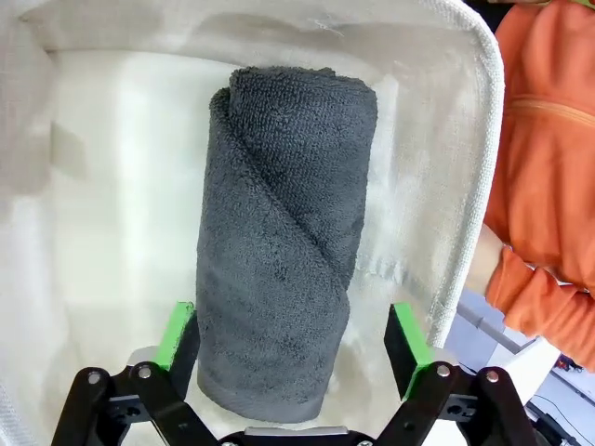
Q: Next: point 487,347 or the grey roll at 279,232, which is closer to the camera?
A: The grey roll at 279,232.
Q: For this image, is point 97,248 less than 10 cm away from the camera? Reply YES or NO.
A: NO.
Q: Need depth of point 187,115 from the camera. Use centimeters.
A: About 18.2 cm.
